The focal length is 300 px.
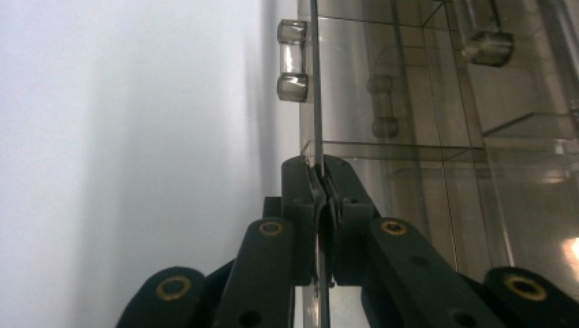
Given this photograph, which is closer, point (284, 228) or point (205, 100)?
point (284, 228)

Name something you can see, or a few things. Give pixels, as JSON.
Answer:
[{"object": "box", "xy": [436, 103]}, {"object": "clear hinge knuckle", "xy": [294, 60]}]

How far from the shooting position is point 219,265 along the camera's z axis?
150mm

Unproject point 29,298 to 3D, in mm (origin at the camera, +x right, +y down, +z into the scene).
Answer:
(-121, 63, 137)

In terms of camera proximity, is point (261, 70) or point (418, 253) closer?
point (418, 253)

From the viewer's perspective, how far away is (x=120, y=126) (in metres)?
0.161

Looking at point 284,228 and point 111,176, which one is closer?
point 284,228

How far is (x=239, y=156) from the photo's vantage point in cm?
16.5

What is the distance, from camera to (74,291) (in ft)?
0.460

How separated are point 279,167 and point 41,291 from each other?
128 mm

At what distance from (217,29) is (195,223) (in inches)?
4.62

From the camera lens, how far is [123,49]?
0.171 metres

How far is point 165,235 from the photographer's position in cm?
15.1

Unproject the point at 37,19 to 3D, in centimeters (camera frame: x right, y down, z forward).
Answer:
(-14.3, -8.2, 16.8)

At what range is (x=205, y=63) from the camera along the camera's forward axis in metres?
0.176

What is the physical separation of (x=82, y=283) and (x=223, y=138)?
98 millimetres

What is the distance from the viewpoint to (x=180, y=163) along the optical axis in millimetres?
160

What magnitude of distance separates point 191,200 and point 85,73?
9.4 centimetres
